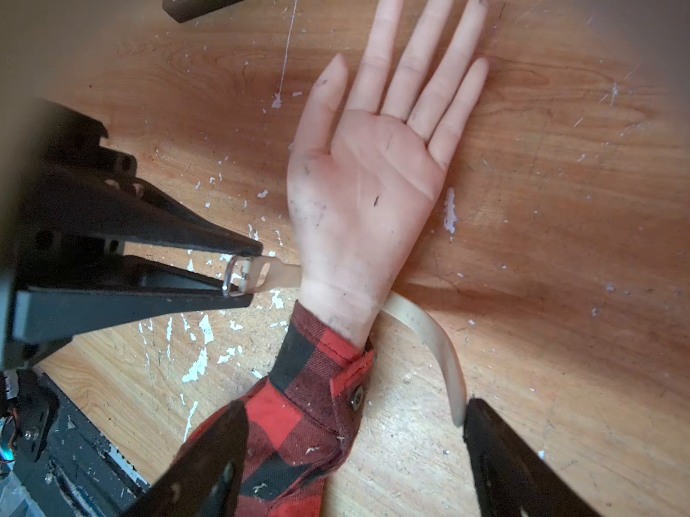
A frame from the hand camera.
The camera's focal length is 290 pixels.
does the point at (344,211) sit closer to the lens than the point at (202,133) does yes
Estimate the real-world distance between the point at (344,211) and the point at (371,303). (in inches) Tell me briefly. About 1.9 inches apart.
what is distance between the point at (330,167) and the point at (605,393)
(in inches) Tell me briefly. ~7.1 inches
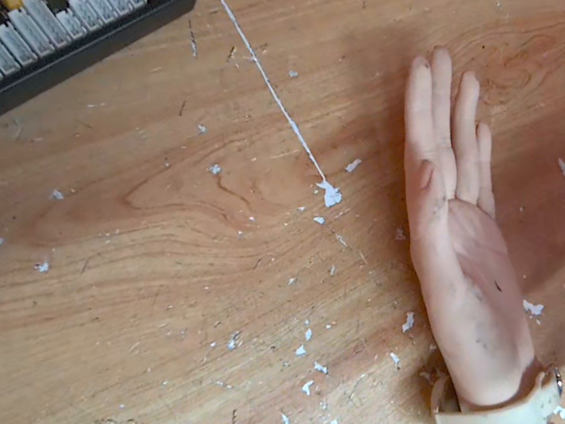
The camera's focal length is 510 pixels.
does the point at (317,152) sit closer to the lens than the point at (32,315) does no
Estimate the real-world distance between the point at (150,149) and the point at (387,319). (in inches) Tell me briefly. About 5.4 inches apart.
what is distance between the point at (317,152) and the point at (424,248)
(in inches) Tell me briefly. ~2.8 inches
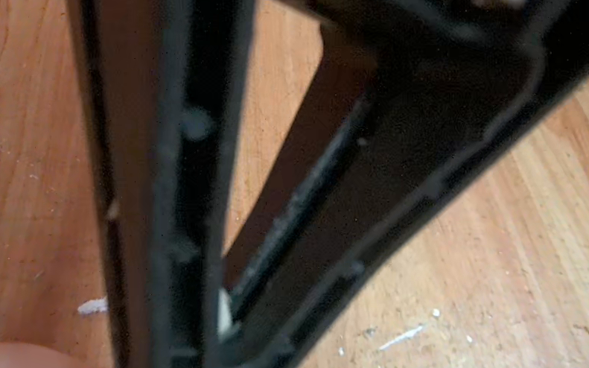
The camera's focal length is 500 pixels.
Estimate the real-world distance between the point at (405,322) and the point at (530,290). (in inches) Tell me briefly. About 2.2 inches apart.
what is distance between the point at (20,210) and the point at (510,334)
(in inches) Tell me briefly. ~8.4 inches
